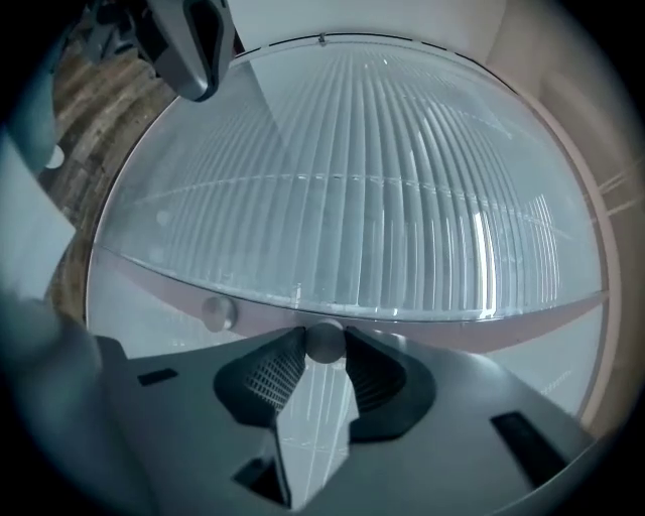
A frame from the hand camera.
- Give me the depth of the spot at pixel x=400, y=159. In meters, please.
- 0.174 m
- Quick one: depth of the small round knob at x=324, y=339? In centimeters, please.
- 11.5 cm
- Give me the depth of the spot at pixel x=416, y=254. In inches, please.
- 5.6 in
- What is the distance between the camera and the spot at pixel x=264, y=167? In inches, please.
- 7.4 in
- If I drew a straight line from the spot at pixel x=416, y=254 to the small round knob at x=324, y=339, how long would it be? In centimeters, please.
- 12.1 cm
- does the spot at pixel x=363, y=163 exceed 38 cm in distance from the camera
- no
